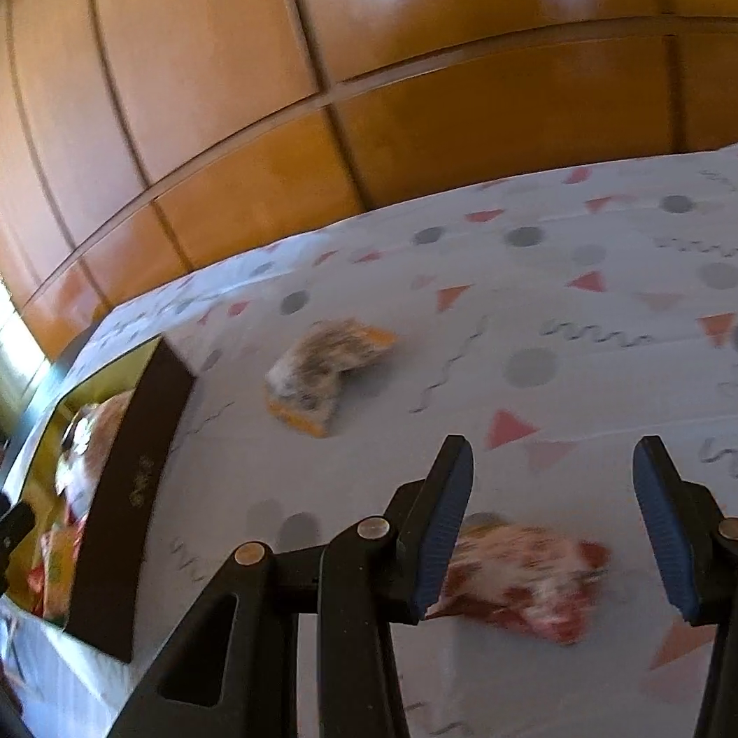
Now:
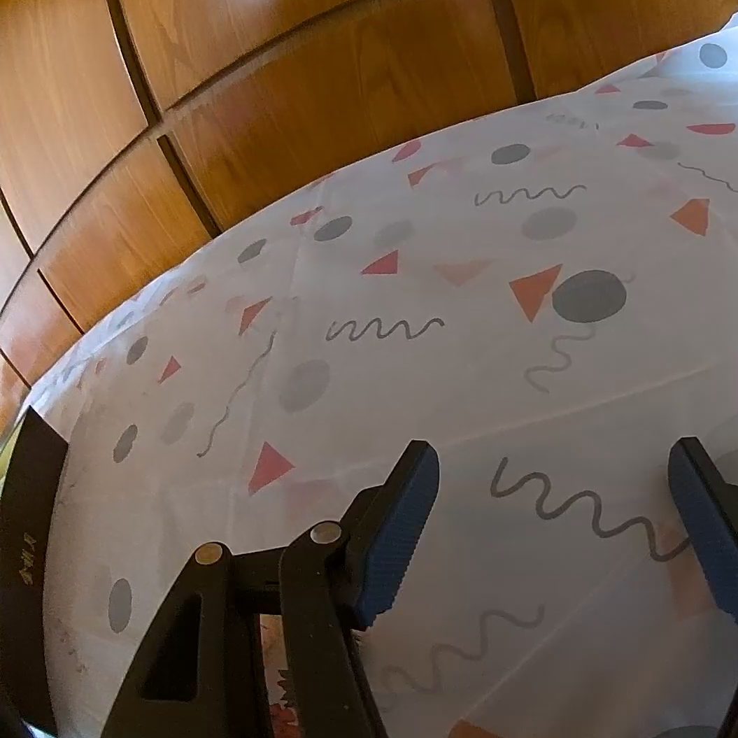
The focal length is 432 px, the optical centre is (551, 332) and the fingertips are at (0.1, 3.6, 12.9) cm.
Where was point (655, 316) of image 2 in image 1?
out of view
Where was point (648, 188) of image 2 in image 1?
out of view
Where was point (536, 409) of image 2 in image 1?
[727, 409]
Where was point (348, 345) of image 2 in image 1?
[567, 342]
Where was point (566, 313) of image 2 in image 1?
out of view
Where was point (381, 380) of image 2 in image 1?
[608, 374]
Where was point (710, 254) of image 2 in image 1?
out of view
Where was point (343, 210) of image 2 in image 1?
[530, 221]
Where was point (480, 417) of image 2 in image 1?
[690, 410]
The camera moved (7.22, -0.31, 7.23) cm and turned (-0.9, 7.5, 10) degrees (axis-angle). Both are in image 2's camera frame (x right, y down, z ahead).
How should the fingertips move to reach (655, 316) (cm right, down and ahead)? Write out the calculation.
Match in image 1: out of view, so can't triangulate
Depth by eye ≈ 15.9 cm
Right of the camera = (x - centre x) · depth / focal length = (655 - 551) · 15.9 / 432 = 3.8 cm
Down from the camera = (y - centre y) · depth / focal length = (316 - 332) · 15.9 / 432 = -0.6 cm
From the fingertips = (right, down, depth) - fingertips = (3.8, -0.6, 15.9) - (0.1, 3.6, 12.9) = (3.7, -4.2, 3.0) cm
Would closing now pinch that exact spot? no
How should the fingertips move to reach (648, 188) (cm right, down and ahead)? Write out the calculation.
Match in image 1: out of view, so can't triangulate
Depth by eye ≈ 22.8 cm
Right of the camera ≈ 5.5 cm
Down from the camera ≈ -8.1 cm
From the fingertips = (right, down, depth) - fingertips = (5.5, -8.1, 22.8) - (0.1, 3.6, 12.9) = (5.4, -11.7, 9.9) cm
Would closing now pinch that exact spot? no
